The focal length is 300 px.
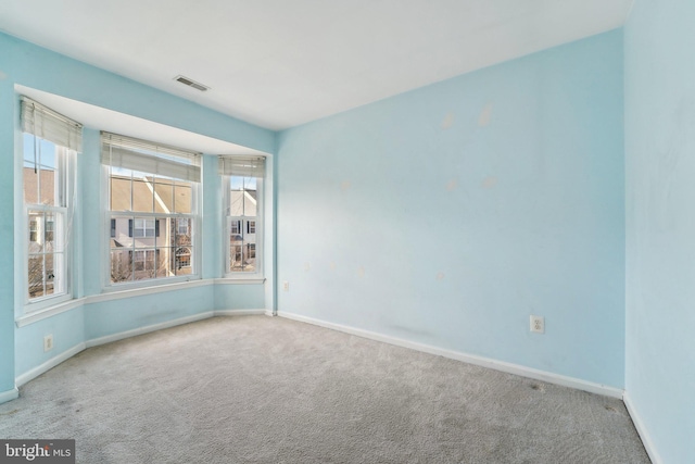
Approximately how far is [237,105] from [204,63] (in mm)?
825

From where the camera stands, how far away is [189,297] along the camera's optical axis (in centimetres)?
376

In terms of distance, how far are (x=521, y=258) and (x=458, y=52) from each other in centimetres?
167

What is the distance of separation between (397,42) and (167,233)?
3.30 metres

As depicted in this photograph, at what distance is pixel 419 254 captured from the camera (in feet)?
9.41

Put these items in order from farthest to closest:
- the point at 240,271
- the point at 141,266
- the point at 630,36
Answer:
the point at 240,271, the point at 141,266, the point at 630,36

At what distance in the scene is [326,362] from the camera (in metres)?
2.63

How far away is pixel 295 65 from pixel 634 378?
3210mm

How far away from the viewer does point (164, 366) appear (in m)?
2.53

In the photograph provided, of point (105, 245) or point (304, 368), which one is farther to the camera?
point (105, 245)

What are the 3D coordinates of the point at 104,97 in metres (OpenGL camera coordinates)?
(-2.04, 1.13, -2.49)

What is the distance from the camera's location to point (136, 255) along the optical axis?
11.1 feet

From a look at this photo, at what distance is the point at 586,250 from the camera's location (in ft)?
6.91

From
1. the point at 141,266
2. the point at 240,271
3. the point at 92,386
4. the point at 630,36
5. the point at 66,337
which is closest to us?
the point at 630,36

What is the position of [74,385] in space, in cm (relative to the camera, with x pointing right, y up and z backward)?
(-203, -114, -221)

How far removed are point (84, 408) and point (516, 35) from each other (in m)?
3.84

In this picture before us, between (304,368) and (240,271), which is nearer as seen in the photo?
(304,368)

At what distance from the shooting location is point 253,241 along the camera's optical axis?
416 centimetres

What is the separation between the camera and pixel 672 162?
130 cm

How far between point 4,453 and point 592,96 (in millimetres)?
4114

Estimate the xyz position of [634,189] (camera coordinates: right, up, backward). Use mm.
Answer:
(1741, 257, -1801)

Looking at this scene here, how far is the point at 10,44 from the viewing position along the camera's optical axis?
6.66ft

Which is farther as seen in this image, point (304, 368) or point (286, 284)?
point (286, 284)
